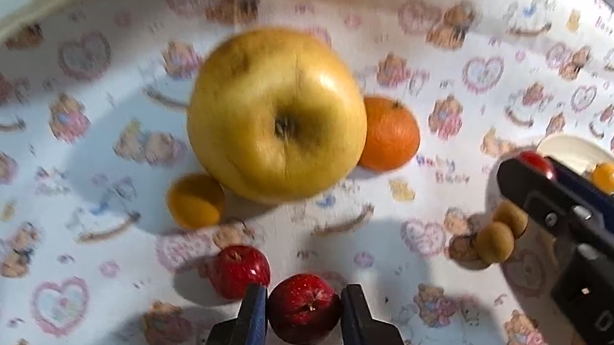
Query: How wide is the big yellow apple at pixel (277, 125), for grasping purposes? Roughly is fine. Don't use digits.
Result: eight centimetres
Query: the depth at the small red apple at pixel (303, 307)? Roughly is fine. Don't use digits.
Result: eleven centimetres
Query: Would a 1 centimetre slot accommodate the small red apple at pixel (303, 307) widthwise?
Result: nope
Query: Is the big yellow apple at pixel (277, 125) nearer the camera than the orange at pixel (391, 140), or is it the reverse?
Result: the big yellow apple
